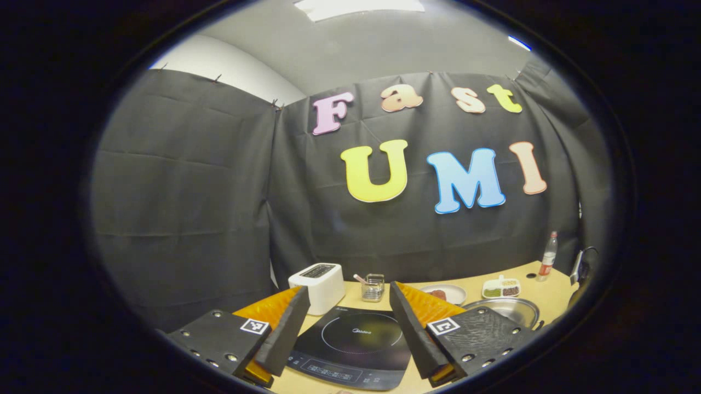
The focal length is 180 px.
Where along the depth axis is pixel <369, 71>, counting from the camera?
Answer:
184.1 centimeters
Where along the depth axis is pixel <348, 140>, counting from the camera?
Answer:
95.2 centimeters
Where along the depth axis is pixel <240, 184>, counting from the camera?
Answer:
90.2 centimeters
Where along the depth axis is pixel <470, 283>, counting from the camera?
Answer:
56.7 centimeters
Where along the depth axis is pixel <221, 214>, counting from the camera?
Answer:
76.7 centimeters
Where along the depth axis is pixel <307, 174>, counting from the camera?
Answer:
100.1 centimeters
